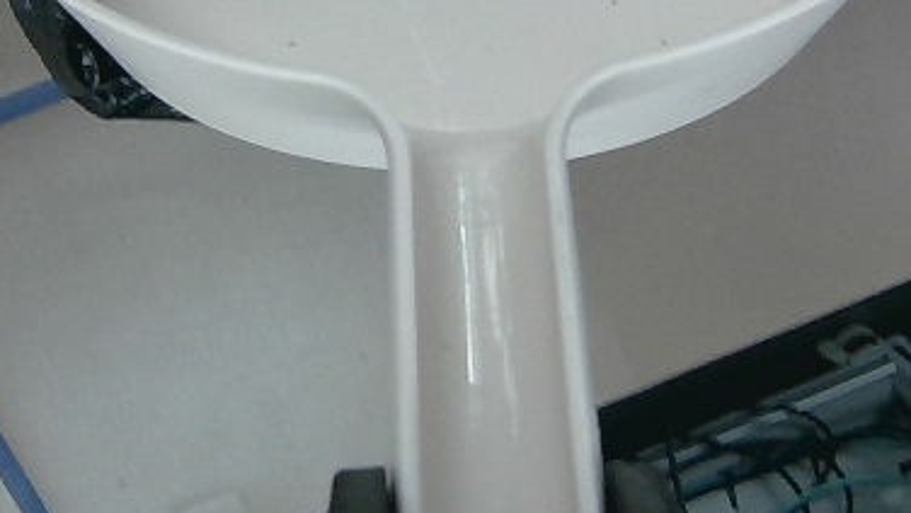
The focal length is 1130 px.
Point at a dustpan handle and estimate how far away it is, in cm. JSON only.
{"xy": [495, 410], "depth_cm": 16.0}
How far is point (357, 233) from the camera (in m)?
0.495
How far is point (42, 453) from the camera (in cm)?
51.5
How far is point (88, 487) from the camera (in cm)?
52.6
